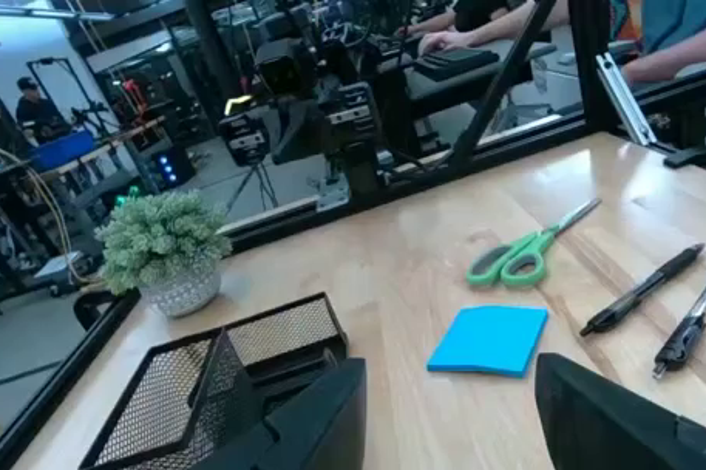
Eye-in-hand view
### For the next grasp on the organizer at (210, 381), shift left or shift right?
left

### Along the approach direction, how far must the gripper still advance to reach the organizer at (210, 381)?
14.0 cm

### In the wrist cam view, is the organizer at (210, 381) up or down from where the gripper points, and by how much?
down 8.7 cm

